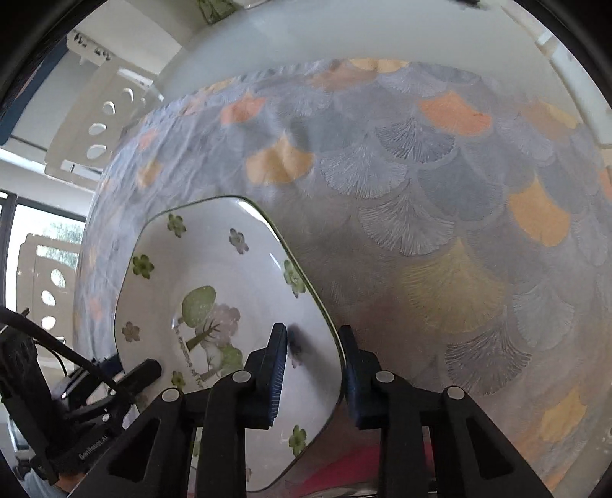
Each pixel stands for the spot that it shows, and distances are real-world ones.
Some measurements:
how far the spot at pixel (x=248, y=323) from the spot at pixel (x=440, y=405)
4.8 inches

what depth is the spot at pixel (x=440, y=405) at
2.4 inches

please estimate depth for the spot at pixel (x=135, y=160)
10.1 inches

Please report the distance between the lens and the spot at pixel (x=251, y=320).
5.9 inches

Depth of the spot at pixel (x=215, y=318) from the viewer?
6.3 inches

How far back from the lens is the spot at pixel (x=205, y=357)?
6.2 inches

